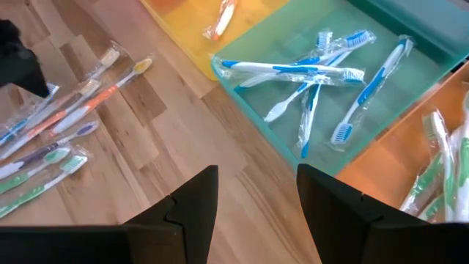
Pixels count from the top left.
<question>Compute the left/right, up/down and forward/back components of the move to the yellow tray @ (183, 17), in the hand frame.
A) left: 10.4 cm, up: 9.5 cm, forward: 33.9 cm
B) right: 10.4 cm, down: 9.5 cm, forward: 33.9 cm
C) right: 10.4 cm, up: 9.5 cm, forward: 33.9 cm
D) left: 10.4 cm, down: 9.5 cm, forward: 33.9 cm</question>
<answer>A)</answer>
<question>Compute the left/right, up/down and forward/back components of the move to the teal tray @ (281, 39), in the hand frame.
A) right: 4.9 cm, up: 5.9 cm, forward: 27.0 cm
B) left: 4.9 cm, up: 5.9 cm, forward: 27.0 cm
C) left: 4.9 cm, down: 5.9 cm, forward: 27.0 cm
D) right: 4.9 cm, down: 5.9 cm, forward: 27.0 cm</question>
<answer>A)</answer>
<question>How far is it from the fingertips to the blue toothbrush @ (342, 132)?
A) 20.7 cm
B) 10.3 cm</question>
<answer>A)</answer>
<question>Along the gripper's forward direction, how far do the fingertips have left to the green toothbrush @ (74, 163)?
A) 18.2 cm
B) 27.3 cm</question>
<answer>A)</answer>
<question>Quick one: lateral offset from the jaws to the green toothbrush @ (74, 163)?
A) left: 23.1 cm
B) right: 23.1 cm</question>
<answer>A)</answer>
